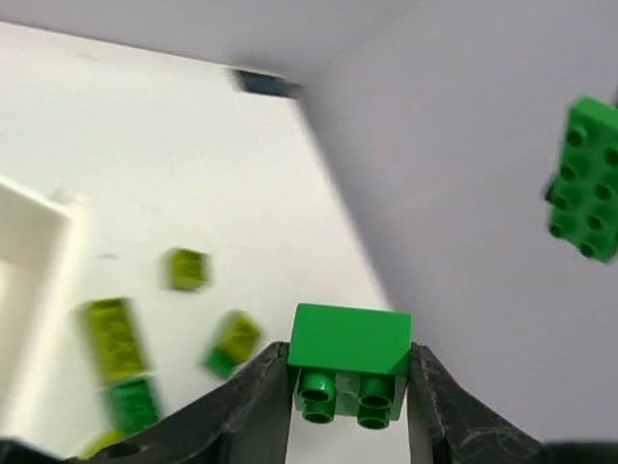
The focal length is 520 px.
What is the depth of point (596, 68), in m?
0.634
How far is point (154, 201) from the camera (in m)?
0.497
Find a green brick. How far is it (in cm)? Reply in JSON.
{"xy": [610, 146], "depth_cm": 17.7}
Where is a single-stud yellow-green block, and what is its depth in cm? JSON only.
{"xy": [117, 351], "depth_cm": 39.7}
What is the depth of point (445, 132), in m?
0.737
